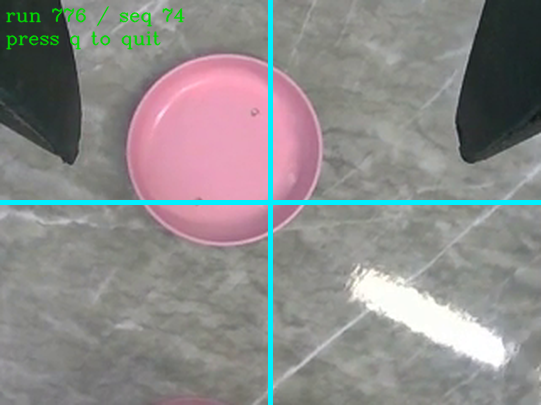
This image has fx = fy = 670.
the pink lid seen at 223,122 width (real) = 11.2 cm
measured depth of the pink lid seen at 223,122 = 40.3 cm
